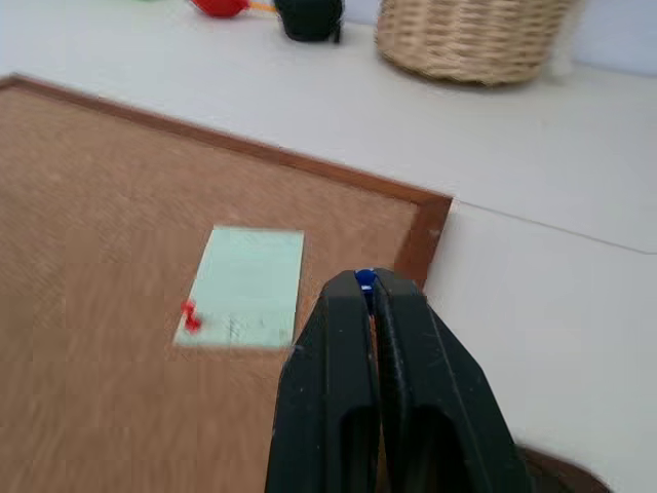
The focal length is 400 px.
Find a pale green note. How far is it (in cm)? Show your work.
Location: (244, 288)
Edges: (193, 284), (296, 292)
Apparent size = sqrt((296 - 193)**2 + (292 - 284)**2) = 103 px
Real size ~ 4.9 cm
Depth = focal length * real size / apparent size = 400 * 4.9 / 103 = 19.0 cm
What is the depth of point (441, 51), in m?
0.41
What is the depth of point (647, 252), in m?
0.25
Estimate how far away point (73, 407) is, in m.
0.14
